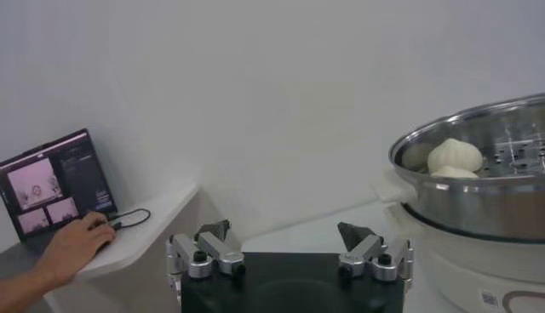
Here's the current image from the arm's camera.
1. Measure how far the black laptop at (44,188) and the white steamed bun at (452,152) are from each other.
40.4in
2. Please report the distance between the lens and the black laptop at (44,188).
31.8in
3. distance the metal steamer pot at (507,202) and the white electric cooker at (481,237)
2.1in
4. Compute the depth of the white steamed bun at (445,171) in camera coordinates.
14.9in
